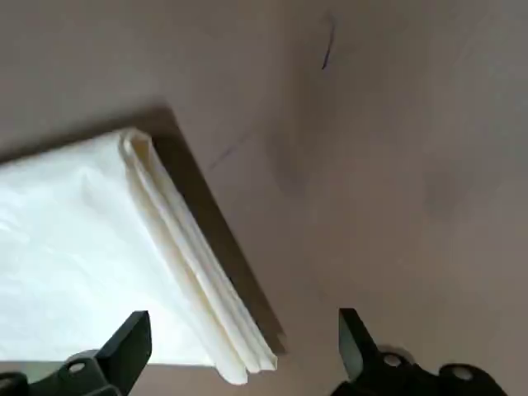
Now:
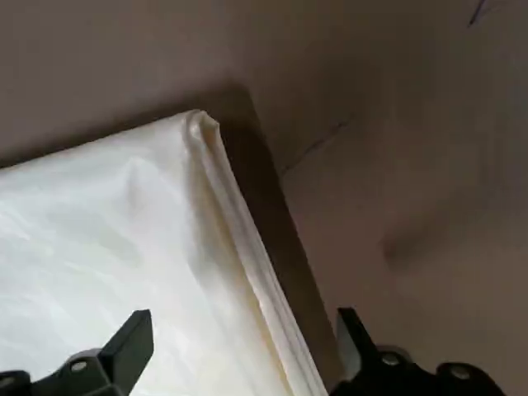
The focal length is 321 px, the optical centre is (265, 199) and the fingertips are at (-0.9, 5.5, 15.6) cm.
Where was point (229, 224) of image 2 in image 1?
[164, 218]
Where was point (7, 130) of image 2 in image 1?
out of view
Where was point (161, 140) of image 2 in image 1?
[101, 153]
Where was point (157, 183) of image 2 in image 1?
[104, 187]
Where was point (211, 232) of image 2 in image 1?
[150, 224]
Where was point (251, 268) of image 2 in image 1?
[186, 248]
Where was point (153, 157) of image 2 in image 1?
[97, 166]
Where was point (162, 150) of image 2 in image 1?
[104, 161]
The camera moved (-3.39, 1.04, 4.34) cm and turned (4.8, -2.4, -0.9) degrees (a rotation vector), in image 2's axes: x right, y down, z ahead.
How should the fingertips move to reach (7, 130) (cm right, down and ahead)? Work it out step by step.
In image 1: out of view, so can't triangulate
Depth: about 16.5 cm
Right of the camera = (x - centre x) * depth / focal length = (7 - 265) * 16.5 / 321 = -13.3 cm
Down from the camera = (y - centre y) * depth / focal length = (130 - 199) * 16.5 / 321 = -3.5 cm
Offset = (right, down, depth) - fingertips = (-13.3, -3.5, 16.5) - (-0.9, 5.5, 15.6) = (-12.4, -9.0, 0.9) cm
Between the fingers? no
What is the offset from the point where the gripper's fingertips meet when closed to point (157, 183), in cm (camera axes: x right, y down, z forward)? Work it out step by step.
In image 1: (104, 187)
Lens distortion: small, but the shift is too small to rely on once the turn is undone
Depth: about 15.1 cm
Right of the camera = (x - centre x) * depth / focal length = (157 - 265) * 15.1 / 321 = -5.1 cm
Down from the camera = (y - centre y) * depth / focal length = (183 - 199) * 15.1 / 321 = -0.8 cm
Offset = (right, down, depth) - fingertips = (-5.1, -0.8, 15.1) - (-0.9, 5.5, 15.6) = (-4.2, -6.3, -0.5) cm
Between the fingers? no
